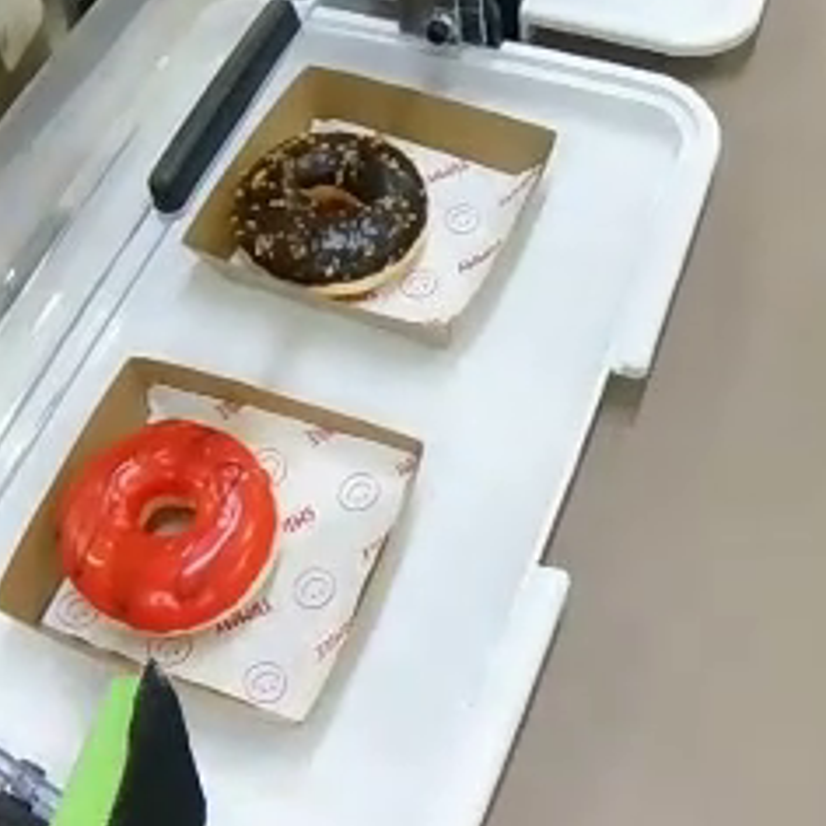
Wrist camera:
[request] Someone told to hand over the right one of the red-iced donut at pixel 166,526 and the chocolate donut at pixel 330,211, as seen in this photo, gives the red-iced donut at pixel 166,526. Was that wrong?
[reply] yes
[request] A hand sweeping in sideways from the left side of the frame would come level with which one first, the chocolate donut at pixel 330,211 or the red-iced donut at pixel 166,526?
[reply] the red-iced donut
